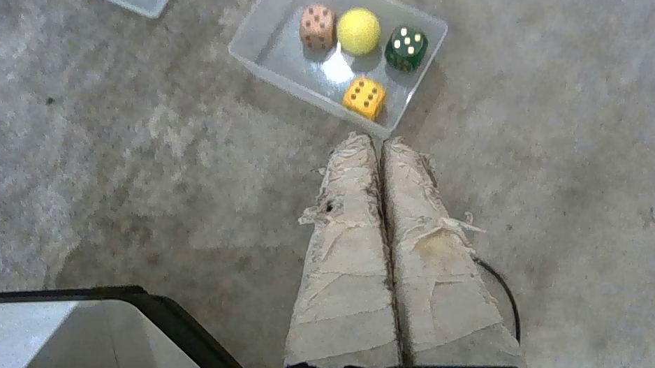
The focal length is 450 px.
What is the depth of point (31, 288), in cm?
66.2
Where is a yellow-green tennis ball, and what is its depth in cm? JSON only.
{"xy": [356, 26], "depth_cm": 64.6}
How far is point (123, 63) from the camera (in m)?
0.72
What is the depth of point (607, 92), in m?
0.67
